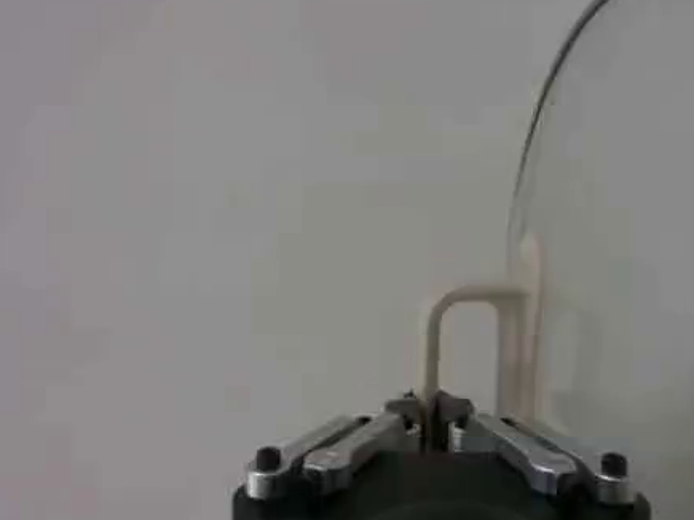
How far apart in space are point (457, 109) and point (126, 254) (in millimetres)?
405

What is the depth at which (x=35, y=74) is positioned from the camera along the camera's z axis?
2.064ft

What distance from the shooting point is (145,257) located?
0.629 metres

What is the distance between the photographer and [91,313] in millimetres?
642

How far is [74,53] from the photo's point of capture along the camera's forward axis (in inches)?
24.36

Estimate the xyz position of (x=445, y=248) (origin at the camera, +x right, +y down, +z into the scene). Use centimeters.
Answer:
(11.2, -1.3, 58.1)

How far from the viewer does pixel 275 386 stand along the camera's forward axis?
0.628m

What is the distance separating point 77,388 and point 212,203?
0.914ft

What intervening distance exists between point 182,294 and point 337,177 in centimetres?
22.2

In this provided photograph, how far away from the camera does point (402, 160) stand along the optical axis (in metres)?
0.572

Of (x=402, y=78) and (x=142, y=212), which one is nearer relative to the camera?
(x=402, y=78)

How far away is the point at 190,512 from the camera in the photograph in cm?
65.4

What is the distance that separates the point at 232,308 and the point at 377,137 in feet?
0.837

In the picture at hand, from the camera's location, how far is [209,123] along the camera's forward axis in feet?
1.983

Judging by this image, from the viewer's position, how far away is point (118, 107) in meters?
0.620

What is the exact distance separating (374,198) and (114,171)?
29.8 centimetres

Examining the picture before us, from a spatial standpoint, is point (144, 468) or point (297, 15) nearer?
point (297, 15)

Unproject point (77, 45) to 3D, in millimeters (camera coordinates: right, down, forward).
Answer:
(-295, -237, 616)

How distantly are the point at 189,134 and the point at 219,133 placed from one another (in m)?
0.035

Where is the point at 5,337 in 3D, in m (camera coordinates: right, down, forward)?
(-0.397, 0.091, 0.655)
